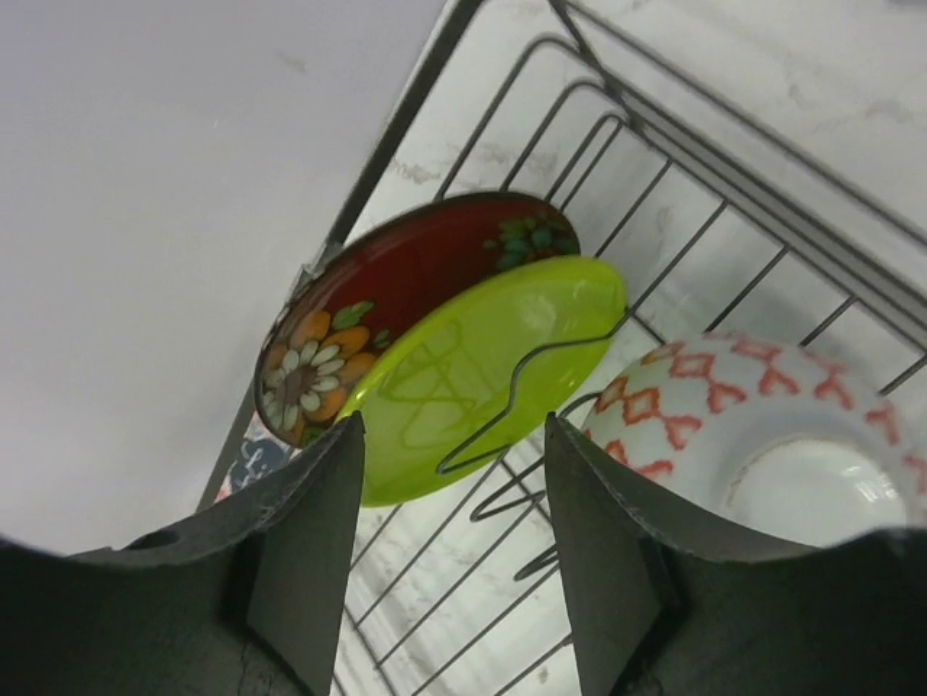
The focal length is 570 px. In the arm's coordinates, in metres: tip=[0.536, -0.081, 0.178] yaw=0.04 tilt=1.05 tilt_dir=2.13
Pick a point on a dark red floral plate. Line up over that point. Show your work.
Dark red floral plate: pixel (403, 268)
Spot straight below the gripper: (593, 402)
Offset right in the image ≈ -0.062 m
Offset up in the image ≈ 0.052 m
Image right, in the arm's axes = (cos(yaw), sin(yaw)) = (cos(0.04), sin(0.04)) = (0.999, 0.040)
Image up, in the arm's axes = (-sin(yaw), cos(yaw)) = (-0.040, 0.999)
Move = offset right · image right + offset up · image up = -0.062 · (0.999, 0.040) + 0.052 · (-0.040, 0.999) = (-0.064, 0.049) m
New position = tip + move = (0.536, -0.081) + (-0.064, 0.049) = (0.472, -0.032) m
Length of the move = √((-0.064)² + 0.049²) = 0.081 m
Lined up to begin with (within 0.02 m)? 0.081 ≥ 0.02, so no
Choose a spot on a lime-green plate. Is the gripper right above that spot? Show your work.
Lime-green plate: pixel (442, 380)
Spot straight below the gripper: (593, 402)
Offset right in the image ≈ -0.045 m
Offset up in the image ≈ 0.008 m
Image right, in the arm's axes = (cos(yaw), sin(yaw)) = (cos(0.04), sin(0.04)) = (0.999, 0.040)
Image up, in the arm's axes = (-sin(yaw), cos(yaw)) = (-0.040, 0.999)
Move = offset right · image right + offset up · image up = -0.045 · (0.999, 0.040) + 0.008 · (-0.040, 0.999) = (-0.045, 0.006) m
New position = tip + move = (0.536, -0.081) + (-0.045, 0.006) = (0.491, -0.075) m
Length of the move = √((-0.045)² + 0.006²) = 0.045 m
Lined up (within 0.02 m)? 0.045 ≥ 0.02, so no
